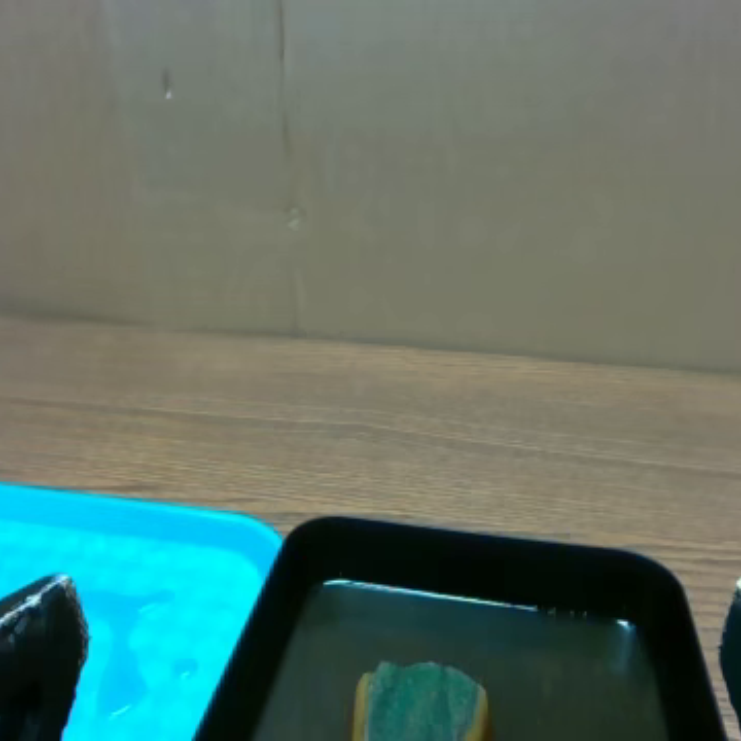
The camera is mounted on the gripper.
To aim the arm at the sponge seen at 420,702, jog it 0.8 cm to the right and 15.7 cm down.
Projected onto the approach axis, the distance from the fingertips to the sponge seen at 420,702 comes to 11.1 cm.
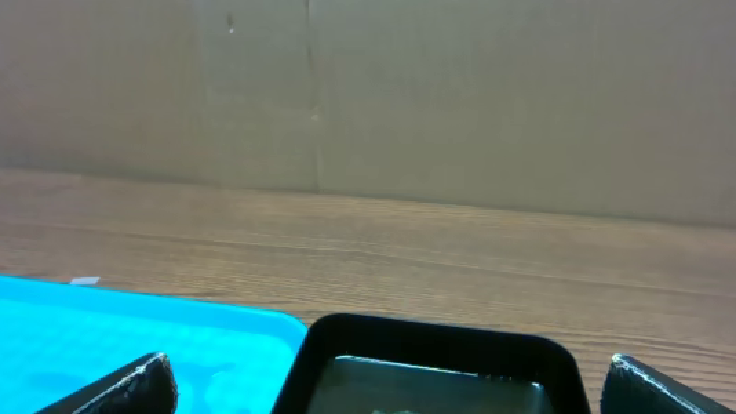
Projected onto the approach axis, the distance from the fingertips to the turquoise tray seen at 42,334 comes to 21.9 cm.
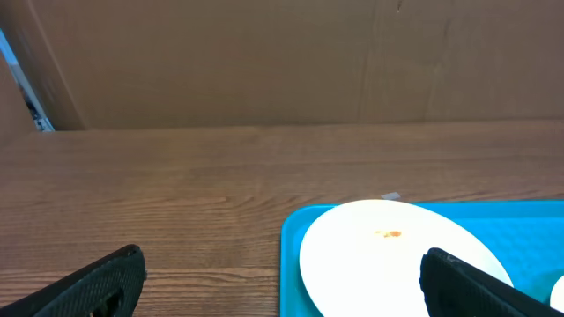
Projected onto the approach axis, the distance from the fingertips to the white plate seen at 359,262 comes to 14.8 cm.
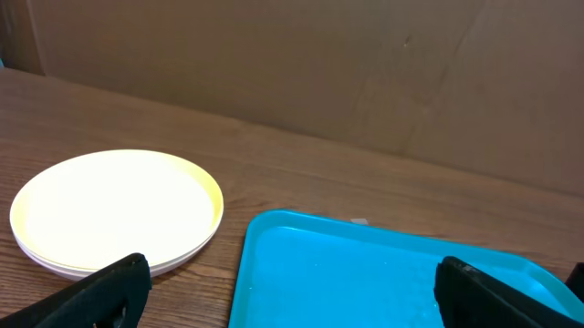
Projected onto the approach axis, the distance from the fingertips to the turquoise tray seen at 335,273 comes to 16.7 cm.
